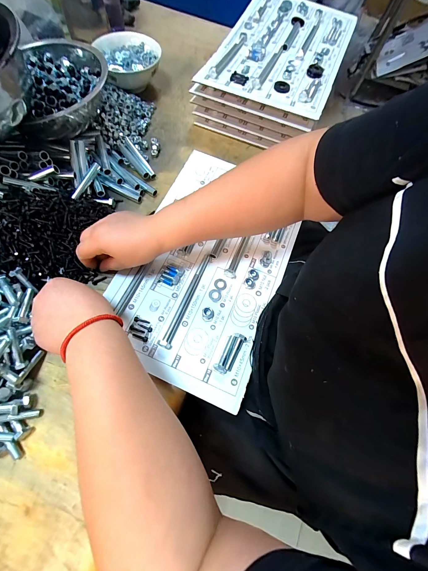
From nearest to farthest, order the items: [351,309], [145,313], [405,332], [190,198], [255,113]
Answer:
1. [405,332]
2. [351,309]
3. [190,198]
4. [145,313]
5. [255,113]

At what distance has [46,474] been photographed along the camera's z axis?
284 millimetres

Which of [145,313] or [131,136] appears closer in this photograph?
[145,313]

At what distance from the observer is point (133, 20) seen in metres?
0.651

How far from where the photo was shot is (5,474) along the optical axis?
281mm

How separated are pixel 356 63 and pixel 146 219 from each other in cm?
234.4

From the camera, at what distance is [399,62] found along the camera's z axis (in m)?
1.519

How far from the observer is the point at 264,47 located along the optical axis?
1.648ft

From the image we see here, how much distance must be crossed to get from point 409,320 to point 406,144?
0.134 meters

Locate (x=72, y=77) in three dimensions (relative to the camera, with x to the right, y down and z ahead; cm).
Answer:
(-25.3, -37.1, 43.0)

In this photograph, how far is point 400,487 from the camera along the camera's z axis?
0.129 m

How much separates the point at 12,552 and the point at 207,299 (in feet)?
1.143

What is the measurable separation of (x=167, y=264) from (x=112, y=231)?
10.6cm

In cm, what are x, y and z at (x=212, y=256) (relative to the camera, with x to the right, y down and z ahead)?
(-0.3, -4.7, 39.9)

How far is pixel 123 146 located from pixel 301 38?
1.473 feet

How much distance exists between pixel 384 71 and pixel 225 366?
2.206 m

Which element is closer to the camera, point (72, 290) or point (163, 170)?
point (72, 290)

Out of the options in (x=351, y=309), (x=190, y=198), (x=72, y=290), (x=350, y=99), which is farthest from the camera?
(x=350, y=99)

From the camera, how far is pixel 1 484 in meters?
0.278

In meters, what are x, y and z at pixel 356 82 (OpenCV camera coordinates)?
(0.969, -1.386, 1.690)

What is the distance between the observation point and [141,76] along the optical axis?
49.7 centimetres

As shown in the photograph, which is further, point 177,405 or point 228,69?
point 228,69

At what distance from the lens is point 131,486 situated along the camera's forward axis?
16.7 centimetres
